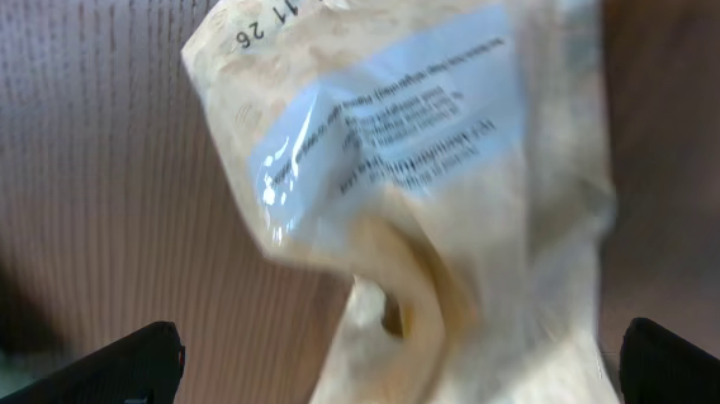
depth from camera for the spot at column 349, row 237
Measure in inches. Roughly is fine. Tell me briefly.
The range from the camera to the spot at column 349, row 237 is 4 inches.
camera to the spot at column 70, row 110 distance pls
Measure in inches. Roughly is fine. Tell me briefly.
The camera sees the spot at column 70, row 110 at a depth of 5 inches.
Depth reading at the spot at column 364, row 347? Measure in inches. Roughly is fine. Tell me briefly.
The spot at column 364, row 347 is at a depth of 6 inches.
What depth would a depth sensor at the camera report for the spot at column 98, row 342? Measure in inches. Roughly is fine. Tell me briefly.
The spot at column 98, row 342 is at a depth of 7 inches.
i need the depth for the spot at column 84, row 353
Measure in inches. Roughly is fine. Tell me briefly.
The z-distance from the camera to the spot at column 84, row 353 is 8 inches.
